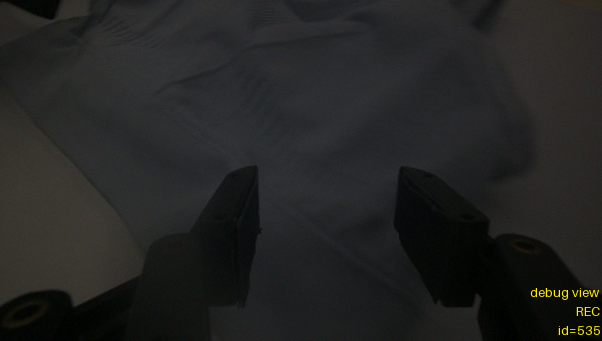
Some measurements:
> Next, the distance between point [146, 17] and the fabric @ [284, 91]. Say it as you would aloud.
fifteen centimetres
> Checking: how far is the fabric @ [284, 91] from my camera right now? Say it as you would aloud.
eighteen centimetres
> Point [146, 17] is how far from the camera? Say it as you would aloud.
twenty-four centimetres
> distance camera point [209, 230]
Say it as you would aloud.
seven centimetres
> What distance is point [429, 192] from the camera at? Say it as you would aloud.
eight centimetres
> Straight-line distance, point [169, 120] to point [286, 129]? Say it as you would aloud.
seven centimetres
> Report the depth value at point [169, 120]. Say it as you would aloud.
eighteen centimetres
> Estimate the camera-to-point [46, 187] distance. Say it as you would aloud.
sixteen centimetres
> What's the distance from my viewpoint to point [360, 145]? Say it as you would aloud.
sixteen centimetres
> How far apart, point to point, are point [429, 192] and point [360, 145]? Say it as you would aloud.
eight centimetres
